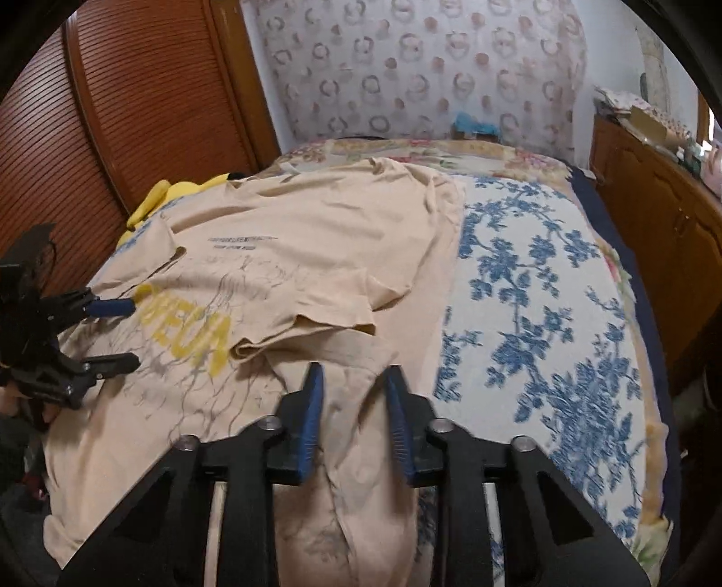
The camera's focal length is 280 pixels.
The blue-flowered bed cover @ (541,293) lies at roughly 15.7 cm from the camera.
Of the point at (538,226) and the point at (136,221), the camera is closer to the point at (538,226).
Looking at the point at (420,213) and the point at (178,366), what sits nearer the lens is the point at (178,366).
